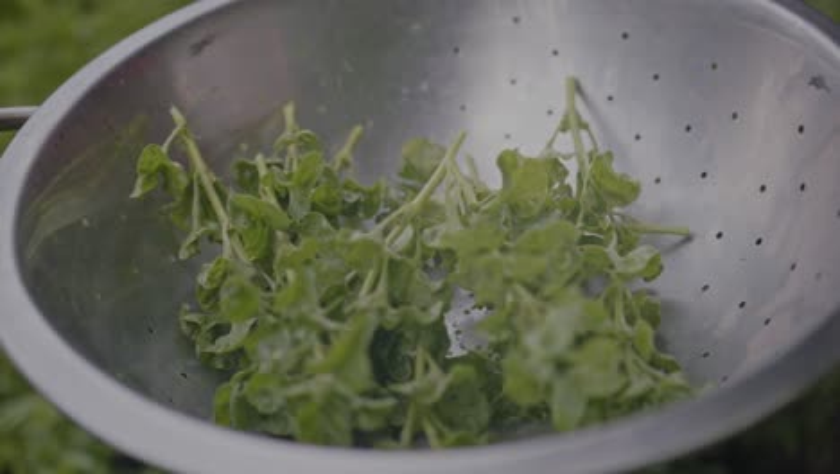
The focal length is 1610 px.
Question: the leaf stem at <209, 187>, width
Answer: 0.004 meters

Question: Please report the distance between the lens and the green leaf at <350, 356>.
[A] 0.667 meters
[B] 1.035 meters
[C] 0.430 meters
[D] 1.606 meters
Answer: [C] 0.430 meters

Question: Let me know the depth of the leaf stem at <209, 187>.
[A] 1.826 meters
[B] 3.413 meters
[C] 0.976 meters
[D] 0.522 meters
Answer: [D] 0.522 meters

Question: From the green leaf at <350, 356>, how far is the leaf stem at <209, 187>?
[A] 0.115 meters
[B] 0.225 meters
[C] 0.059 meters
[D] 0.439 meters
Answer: [A] 0.115 meters

